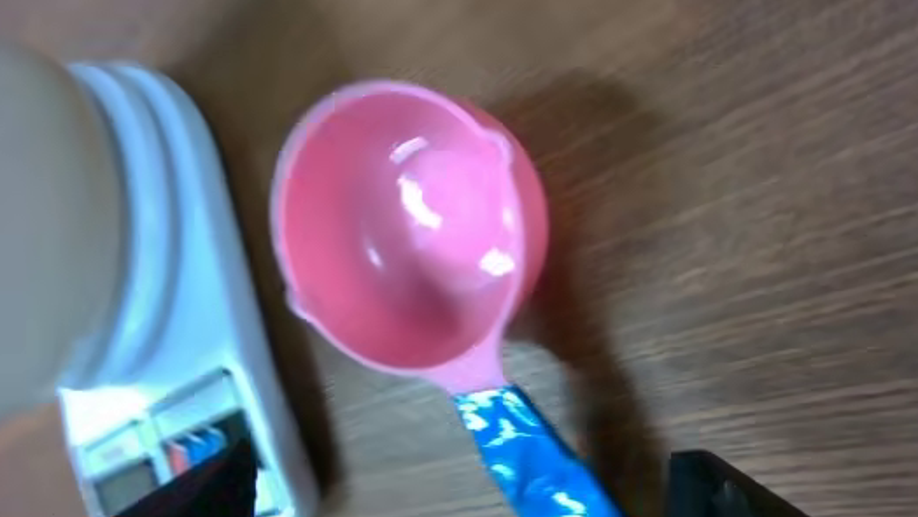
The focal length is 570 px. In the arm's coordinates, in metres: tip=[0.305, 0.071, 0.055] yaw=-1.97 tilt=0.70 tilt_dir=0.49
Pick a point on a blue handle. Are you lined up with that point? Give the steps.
Blue handle: pixel (545, 495)
Where the gripper would land if it went straight down: (606, 400)
Offset right in the picture ~ -0.007 m
Offset up in the picture ~ -0.019 m
Picture right, in the arm's axes = (cos(yaw), sin(yaw)) = (cos(-1.97), sin(-1.97)) = (-0.389, -0.921)
Picture up, in the arm's axes = (-sin(yaw), cos(yaw)) = (0.921, -0.389)
Move = offset right * picture right + offset up * picture up = -0.007 * (-0.389, -0.921) + (-0.019) * (0.921, -0.389) = (-0.015, 0.014) m
New position = tip + move = (0.305, 0.071) + (-0.015, 0.014) = (0.290, 0.085) m
Distance to move = sqrt((-0.015)**2 + 0.014**2) = 0.021 m
Lined up (within 0.02 m)? 0.021 >= 0.02, so no
